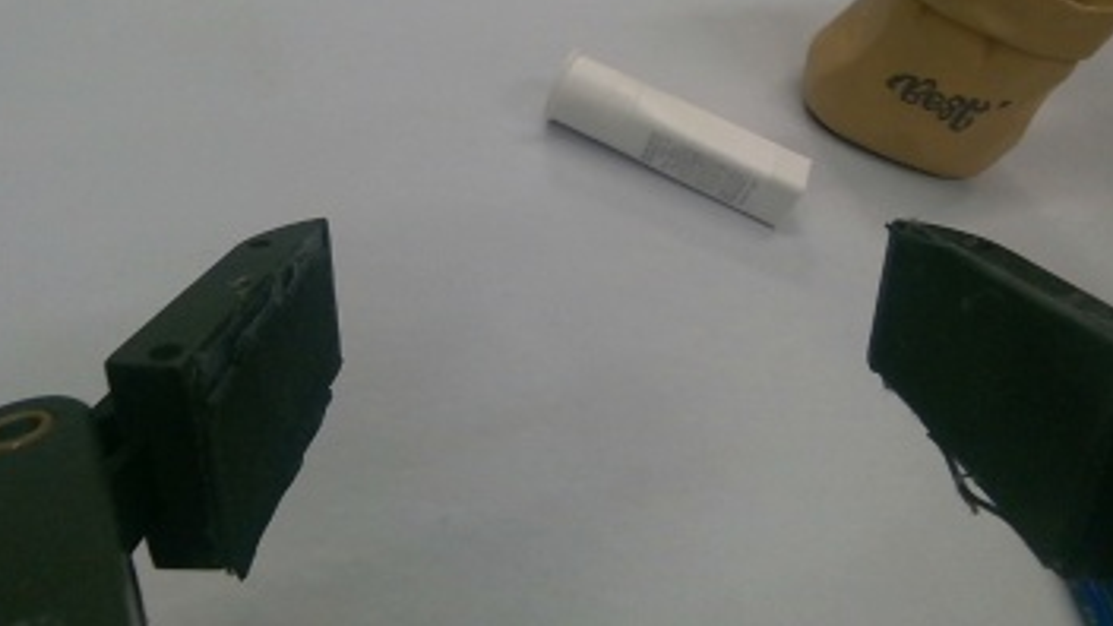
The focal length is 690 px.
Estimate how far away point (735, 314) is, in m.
0.206
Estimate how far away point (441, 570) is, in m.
0.145
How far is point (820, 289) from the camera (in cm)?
22.0
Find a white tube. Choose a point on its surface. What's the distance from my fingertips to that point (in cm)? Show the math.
Where the fingertips would meet: pixel (595, 258), depth ≈ 11.2 cm
White tube: pixel (681, 140), depth ≈ 22.6 cm
Forward = object depth - fingertip depth = 22.6 - 11.2 = 11.4 cm
Right of the fingertips ≈ 3.9 cm
Down from the fingertips ≈ -3.7 cm
Straight-line distance = √(forward² + right² + down²) = √(11.4² + 3.9² + (-3.7)²) = 12.6 cm
